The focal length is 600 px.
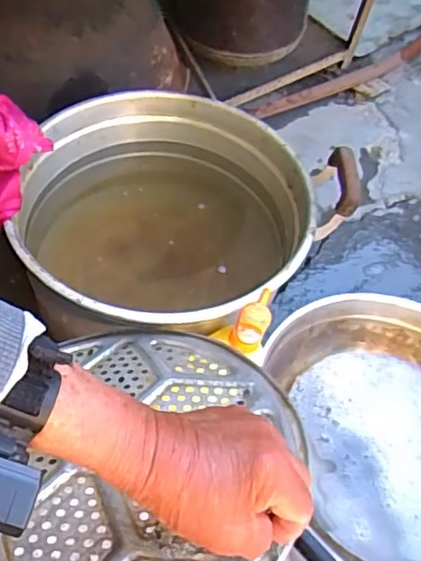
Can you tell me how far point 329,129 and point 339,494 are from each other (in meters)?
0.687

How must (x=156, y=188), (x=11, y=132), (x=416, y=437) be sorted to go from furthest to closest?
(x=156, y=188), (x=416, y=437), (x=11, y=132)

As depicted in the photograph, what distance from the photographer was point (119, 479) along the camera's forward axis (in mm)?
341

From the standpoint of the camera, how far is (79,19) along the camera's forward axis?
91.5 cm

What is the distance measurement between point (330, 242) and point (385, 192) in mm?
163

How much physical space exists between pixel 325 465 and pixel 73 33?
2.339 feet

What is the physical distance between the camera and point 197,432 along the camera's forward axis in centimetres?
36.7

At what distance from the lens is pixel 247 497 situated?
1.155 feet

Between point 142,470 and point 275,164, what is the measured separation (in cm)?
55.8

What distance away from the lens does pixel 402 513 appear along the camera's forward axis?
763mm

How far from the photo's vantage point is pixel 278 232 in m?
0.839

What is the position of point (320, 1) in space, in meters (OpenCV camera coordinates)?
(0.245, -0.651, 1.429)

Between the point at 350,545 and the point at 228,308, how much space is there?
32.0 centimetres

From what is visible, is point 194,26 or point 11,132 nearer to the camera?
point 11,132

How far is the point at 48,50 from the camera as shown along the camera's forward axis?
2.908ft

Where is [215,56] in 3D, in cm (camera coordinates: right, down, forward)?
(0.3, -42.0, 112.3)

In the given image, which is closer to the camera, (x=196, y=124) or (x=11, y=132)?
(x=11, y=132)

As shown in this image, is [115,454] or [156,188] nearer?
[115,454]

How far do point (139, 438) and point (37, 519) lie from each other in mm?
155

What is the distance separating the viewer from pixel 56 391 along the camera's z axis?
0.324 metres

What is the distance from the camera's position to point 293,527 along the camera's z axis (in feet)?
1.267

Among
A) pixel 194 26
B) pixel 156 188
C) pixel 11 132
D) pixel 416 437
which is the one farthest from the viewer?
pixel 194 26

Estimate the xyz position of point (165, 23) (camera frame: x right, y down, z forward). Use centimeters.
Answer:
(-8.6, -46.7, 107.7)
